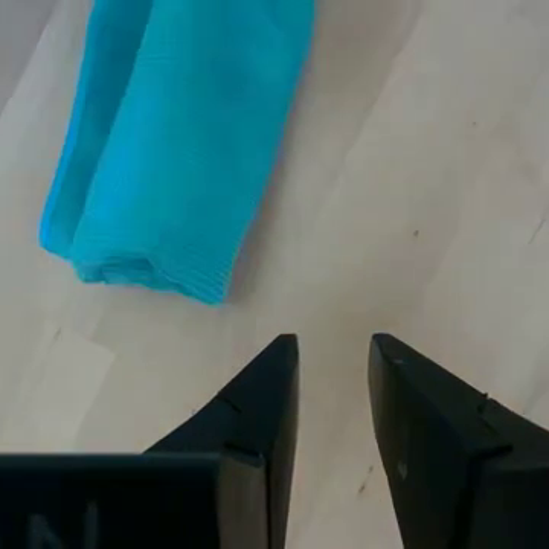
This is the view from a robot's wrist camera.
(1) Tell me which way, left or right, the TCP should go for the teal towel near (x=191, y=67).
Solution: left
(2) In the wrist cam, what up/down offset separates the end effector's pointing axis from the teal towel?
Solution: up 6.6 centimetres
